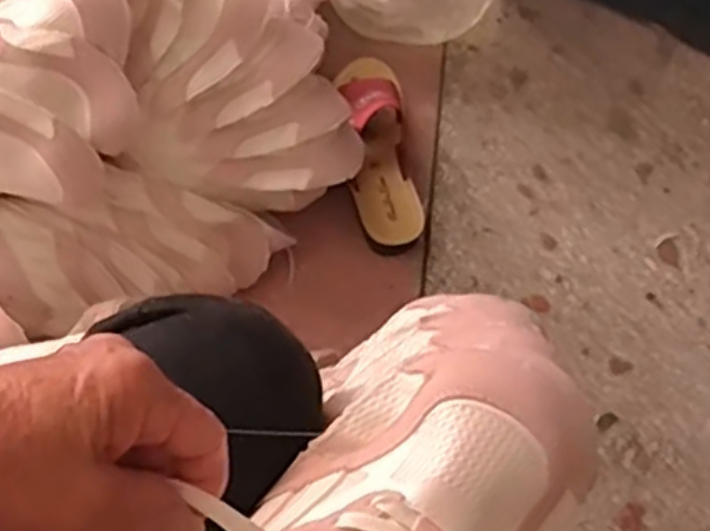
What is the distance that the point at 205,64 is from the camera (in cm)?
71.5

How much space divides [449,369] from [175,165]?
44.4 centimetres

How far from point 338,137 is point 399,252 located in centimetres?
16.6

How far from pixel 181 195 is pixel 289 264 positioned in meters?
0.156

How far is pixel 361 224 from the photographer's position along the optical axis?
87.6 cm

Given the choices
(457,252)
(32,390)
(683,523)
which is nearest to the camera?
(32,390)

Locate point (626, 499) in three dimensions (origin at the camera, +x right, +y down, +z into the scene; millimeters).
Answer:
(254, 221, 816)

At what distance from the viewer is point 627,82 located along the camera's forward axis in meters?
0.993

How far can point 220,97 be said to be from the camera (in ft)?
2.383

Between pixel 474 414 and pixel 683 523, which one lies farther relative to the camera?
pixel 683 523

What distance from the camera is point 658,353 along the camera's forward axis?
34.44 inches

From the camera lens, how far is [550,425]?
0.362 meters

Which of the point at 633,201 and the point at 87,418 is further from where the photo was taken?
the point at 633,201

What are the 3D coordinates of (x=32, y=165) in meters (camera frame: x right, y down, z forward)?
(-0.256, -0.080, 0.664)

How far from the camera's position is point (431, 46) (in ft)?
3.238

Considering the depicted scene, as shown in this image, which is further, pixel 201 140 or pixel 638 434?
pixel 638 434

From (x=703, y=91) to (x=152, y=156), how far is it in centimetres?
62.6

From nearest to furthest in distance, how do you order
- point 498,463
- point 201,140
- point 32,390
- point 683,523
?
point 32,390, point 498,463, point 201,140, point 683,523

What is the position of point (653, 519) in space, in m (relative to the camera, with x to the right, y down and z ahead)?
(0.278, 0.237, 0.812)

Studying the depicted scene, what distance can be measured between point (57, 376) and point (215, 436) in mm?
62

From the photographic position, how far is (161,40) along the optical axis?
70.1 centimetres

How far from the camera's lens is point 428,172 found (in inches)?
36.49

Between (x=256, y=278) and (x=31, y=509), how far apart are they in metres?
0.610
